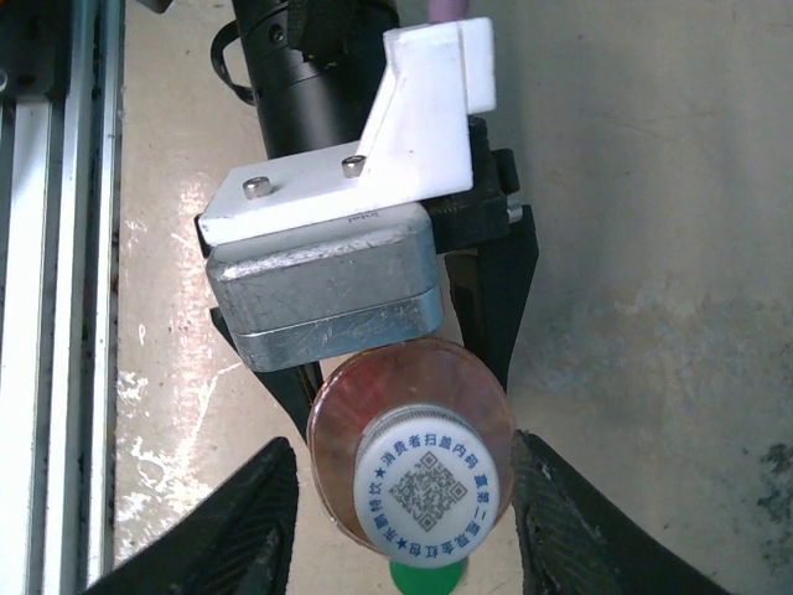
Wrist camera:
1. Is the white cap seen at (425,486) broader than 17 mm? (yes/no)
Yes.
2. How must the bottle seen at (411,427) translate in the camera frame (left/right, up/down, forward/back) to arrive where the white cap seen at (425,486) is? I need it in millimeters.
Right 3 mm, then down 12 mm, then back 1 mm.
